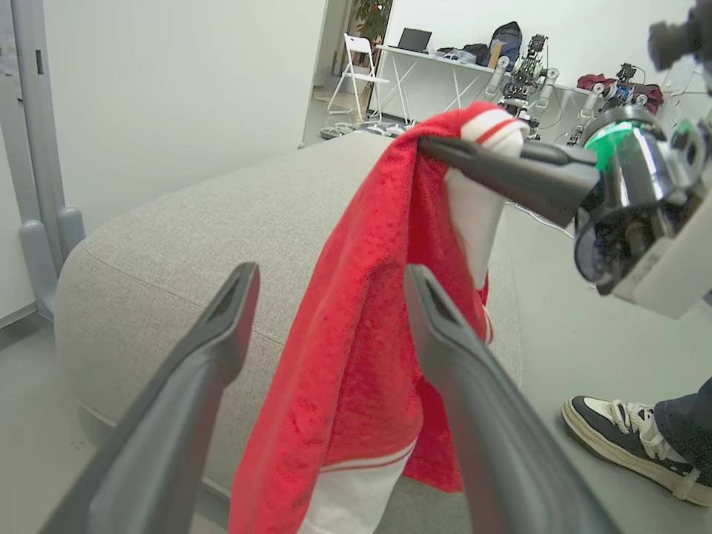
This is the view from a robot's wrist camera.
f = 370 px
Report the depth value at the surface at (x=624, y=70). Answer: I'd say 2403 millimeters.
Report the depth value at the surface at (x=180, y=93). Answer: I'd say 736 millimeters.
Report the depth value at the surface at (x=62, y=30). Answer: I'd say 478 millimeters.
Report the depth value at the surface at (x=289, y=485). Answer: I'd say 145 millimeters.
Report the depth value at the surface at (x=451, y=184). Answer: I'd say 186 millimeters.
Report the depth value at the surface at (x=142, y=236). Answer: I'd say 391 millimeters.
